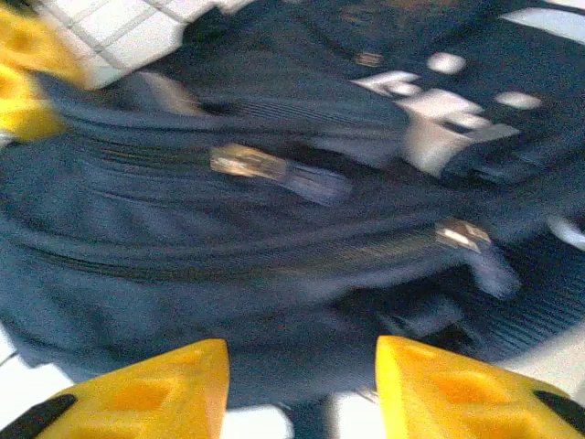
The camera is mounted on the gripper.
Would you say the spot at pixel (433, 371) lies more than 3.2 centimetres from where the camera is?
1: Yes
2: No
Answer:
1
From the spot at pixel (433, 371), how far is the spot at pixel (211, 69)?
1: 31.4 centimetres
2: 51.7 centimetres
Answer:
1
How far do you reckon the spot at pixel (476, 53) is from the spot at pixel (299, 62)?
1: 13.5 centimetres
2: 21.5 centimetres
Answer:
1
In terms of depth, which comes first from the camera: the spot at pixel (476, 53) or the spot at pixel (43, 84)?
1: the spot at pixel (43, 84)
2: the spot at pixel (476, 53)
Answer:
1
What distance is the spot at pixel (211, 69) from the camera at?
1: 63.7 centimetres
2: 31.8 centimetres
3: 127.5 centimetres
Answer:
2
What's the distance from my viewpoint to the spot at pixel (277, 52)?
1: 67.7 centimetres
2: 31.6 centimetres
Answer:
2
What is the depth value of the spot at pixel (299, 62)?
1: 55.2 centimetres
2: 100.6 centimetres
3: 16.6 centimetres
4: 30.3 centimetres
Answer:
4
